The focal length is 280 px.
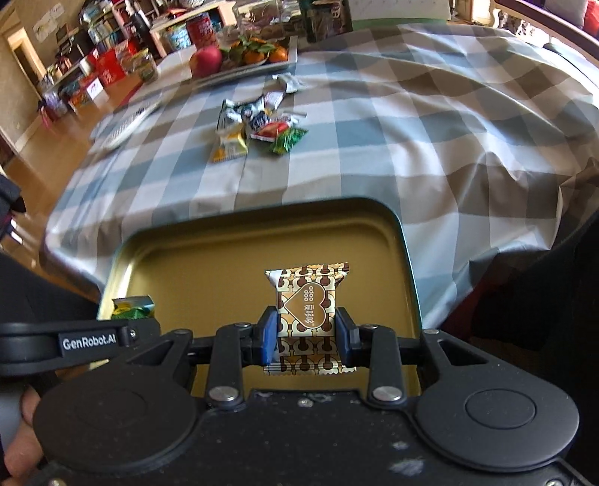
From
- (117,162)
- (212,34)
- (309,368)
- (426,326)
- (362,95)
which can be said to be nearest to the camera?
(309,368)

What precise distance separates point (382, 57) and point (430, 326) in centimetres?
48.8

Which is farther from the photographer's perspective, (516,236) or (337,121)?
(337,121)

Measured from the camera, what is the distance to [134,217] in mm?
346

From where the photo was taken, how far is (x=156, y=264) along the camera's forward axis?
0.945 feet

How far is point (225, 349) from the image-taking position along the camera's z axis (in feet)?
0.25

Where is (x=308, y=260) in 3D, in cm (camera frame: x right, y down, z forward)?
(0.1, 1.4, 25.8)

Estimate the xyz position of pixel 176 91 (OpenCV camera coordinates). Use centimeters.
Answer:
(-33.7, -39.4, 57.9)

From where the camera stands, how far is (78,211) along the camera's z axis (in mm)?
405

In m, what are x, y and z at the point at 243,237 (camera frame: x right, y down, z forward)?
(-0.066, -0.008, 0.281)

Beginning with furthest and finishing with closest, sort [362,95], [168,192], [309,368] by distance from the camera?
1. [362,95]
2. [168,192]
3. [309,368]

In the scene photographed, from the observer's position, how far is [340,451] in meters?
0.04

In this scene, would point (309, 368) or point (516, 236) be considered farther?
point (516, 236)

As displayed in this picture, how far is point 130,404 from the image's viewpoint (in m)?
0.04

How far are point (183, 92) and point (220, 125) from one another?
28.8cm

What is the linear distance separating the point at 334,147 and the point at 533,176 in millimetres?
272

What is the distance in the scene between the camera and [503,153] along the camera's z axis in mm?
285

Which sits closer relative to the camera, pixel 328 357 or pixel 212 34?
pixel 328 357

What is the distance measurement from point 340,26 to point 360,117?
1.090ft

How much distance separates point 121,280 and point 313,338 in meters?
0.26

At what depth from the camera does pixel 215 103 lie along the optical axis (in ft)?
1.60

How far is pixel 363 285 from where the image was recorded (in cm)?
23.5

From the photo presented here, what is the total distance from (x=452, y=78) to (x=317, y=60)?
293mm
